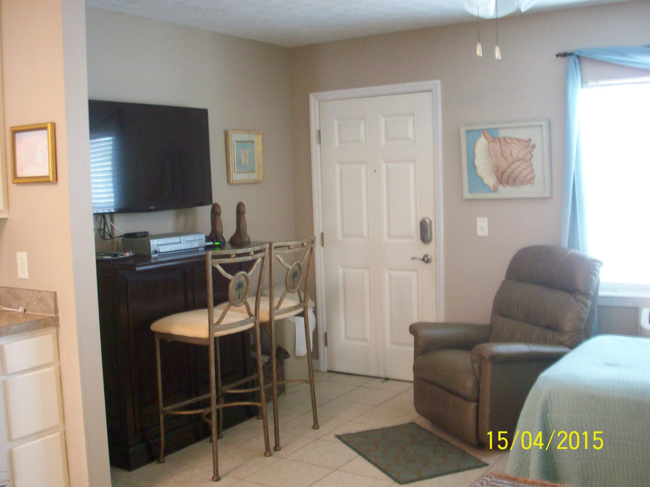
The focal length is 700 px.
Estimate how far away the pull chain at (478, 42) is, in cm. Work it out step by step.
Endpoints: (478, 6), (478, 56)
Actual span ≈ 18.4 cm
Span in pixels = 56 - 6 = 50 px
Depth = focal length × actual span / span in pixels = 700 × 18.4 / 50 = 257.6 cm
